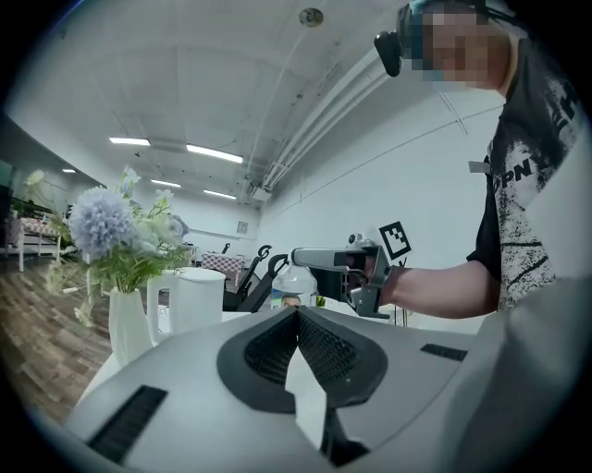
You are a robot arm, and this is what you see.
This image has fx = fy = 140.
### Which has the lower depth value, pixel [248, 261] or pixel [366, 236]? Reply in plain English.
The closer one is pixel [366, 236].

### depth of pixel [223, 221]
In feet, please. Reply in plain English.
It's about 18.8 ft away.

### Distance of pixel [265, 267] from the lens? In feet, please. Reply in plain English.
14.4 ft, roughly.

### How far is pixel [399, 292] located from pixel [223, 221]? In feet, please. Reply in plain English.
Estimated: 21.4 ft.

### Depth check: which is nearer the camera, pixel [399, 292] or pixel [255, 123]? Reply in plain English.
Pixel [399, 292] is nearer the lens.

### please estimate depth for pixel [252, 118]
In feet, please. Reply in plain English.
The camera is 7.7 ft from pixel [252, 118].

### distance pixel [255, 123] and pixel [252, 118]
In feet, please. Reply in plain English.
0.4 ft

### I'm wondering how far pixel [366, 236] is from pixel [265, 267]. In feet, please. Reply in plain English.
Somewhere around 14.5 ft.

